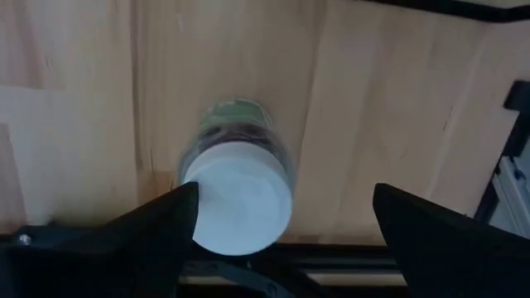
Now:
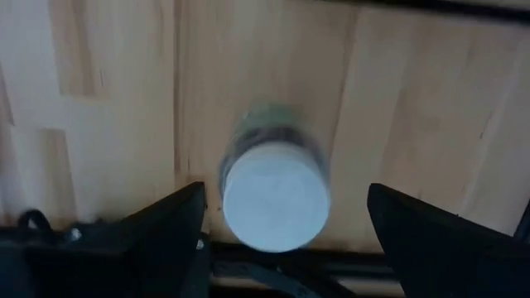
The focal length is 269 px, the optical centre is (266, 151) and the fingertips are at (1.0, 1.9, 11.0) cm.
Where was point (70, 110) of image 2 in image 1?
[13, 103]
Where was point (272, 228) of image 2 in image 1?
[233, 229]
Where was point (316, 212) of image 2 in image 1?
[278, 215]
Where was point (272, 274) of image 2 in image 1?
[243, 271]
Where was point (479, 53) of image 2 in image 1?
[442, 46]
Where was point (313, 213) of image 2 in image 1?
[274, 213]
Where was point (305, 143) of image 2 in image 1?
[268, 140]
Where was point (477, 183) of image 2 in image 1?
[439, 175]
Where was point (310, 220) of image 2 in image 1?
[271, 224]
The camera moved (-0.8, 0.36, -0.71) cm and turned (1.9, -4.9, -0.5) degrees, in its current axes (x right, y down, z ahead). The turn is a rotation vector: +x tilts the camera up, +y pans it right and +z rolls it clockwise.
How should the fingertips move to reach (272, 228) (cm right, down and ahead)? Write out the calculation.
Same point in image 1: (233, 229)
Lens distortion: small
With the camera's turn undone = (233, 229) rotated by (-1.9, 4.9, 0.5) degrees = (255, 238)
Parallax in x = 255 - 272 = -17 px
Pixels from centre = 255 - 266 = -11 px
Depth = (focal length · move right - pixels from centre · move ahead) / parallax = (269 · (-0.8) - (-11) · (-0.71)) / (-17) = (-215.2 - 7.81) / (-17) = -223.01 / (-17) = 13.1 cm
Right of the camera = (x - centre x) · depth / focal length = (272 - 266) · 13.1 / 269 = 0.3 cm
Down from the camera = (y - centre y) · depth / focal length = (228 - 151) · 13.1 / 269 = 3.7 cm
Offset = (right, down, depth) - fingertips = (0.3, 3.7, 13.1) - (1.0, 1.9, 11.0) = (-0.7, 1.8, 2.1) cm
Between the fingers? no
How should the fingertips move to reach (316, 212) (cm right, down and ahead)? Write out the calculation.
Same point in image 1: (278, 215)
Lens distortion: small
With the camera's turn undone = (278, 215) rotated by (-1.9, 4.9, 0.5) degrees = (301, 225)
Parallax in x = 301 - 316 = -15 px
Pixels from centre = 301 - 266 = 35 px
Depth = (focal length · move right - pixels from centre · move ahead) / parallax = (269 · (-0.8) - 35 · (-0.71)) / (-15) = (-215.2 - (-24.85)) / (-15) = -190.35 / (-15) = 12.7 cm
Right of the camera = (x - centre x) · depth / focal length = (316 - 266) · 12.7 / 269 = 2.4 cm
Down from the camera = (y - centre y) · depth / focal length = (212 - 151) · 12.7 / 269 = 2.9 cm
Offset = (right, down, depth) - fingertips = (2.4, 2.9, 12.7) - (1.0, 1.9, 11.0) = (1.4, 1.0, 1.7) cm
Between the fingers? maybe
